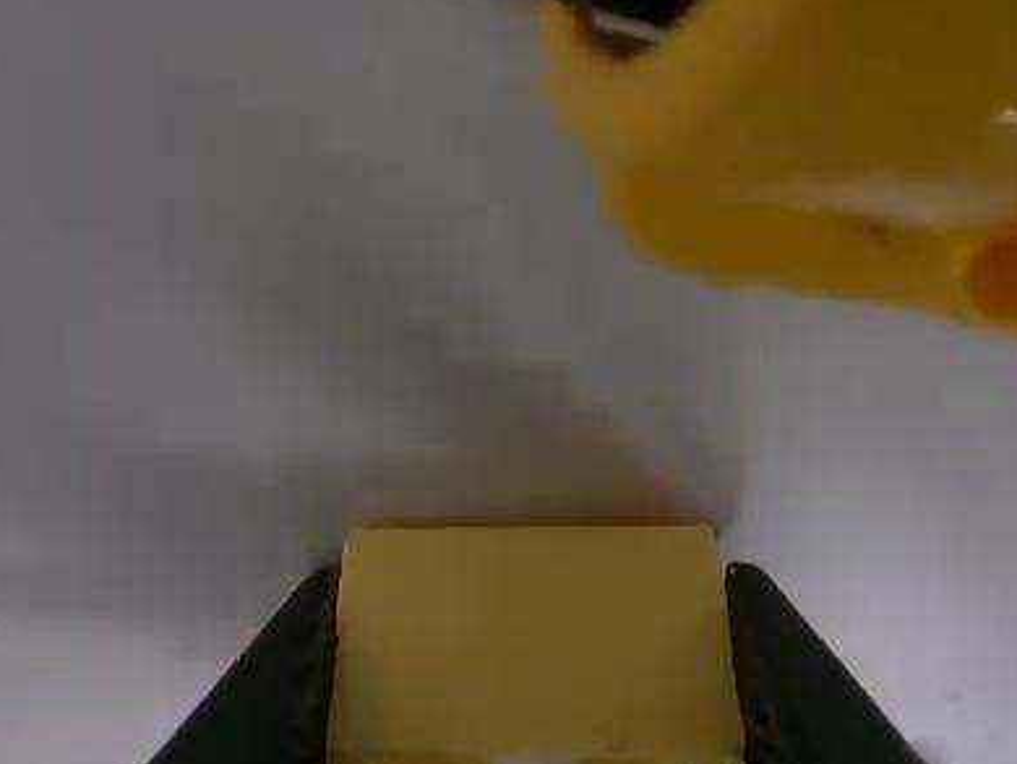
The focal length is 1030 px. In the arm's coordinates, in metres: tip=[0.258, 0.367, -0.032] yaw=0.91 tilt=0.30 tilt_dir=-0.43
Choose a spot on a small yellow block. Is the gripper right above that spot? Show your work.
Small yellow block: pixel (530, 634)
Going straight down, the gripper lands at: (539, 626)
Gap right in the picture ≈ -0.001 m
Gap up in the picture ≈ 0.013 m
Picture right, in the arm's axes = (cos(yaw), sin(yaw)) = (cos(0.91), sin(0.91)) = (0.614, 0.790)
Picture up, in the arm's axes = (-sin(yaw), cos(yaw)) = (-0.790, 0.614)
Move = gap right × picture right + gap up × picture up = -0.001 × (0.614, 0.790) + 0.013 × (-0.790, 0.614) = (-0.011, 0.007) m
Target = tip + move = (0.258, 0.367) + (-0.011, 0.007) = (0.247, 0.374) m
Distance to move = √((-0.011)² + 0.007²) = 0.013 m
Lined up (within 0.02 m)? 0.013 < 0.02, so yes
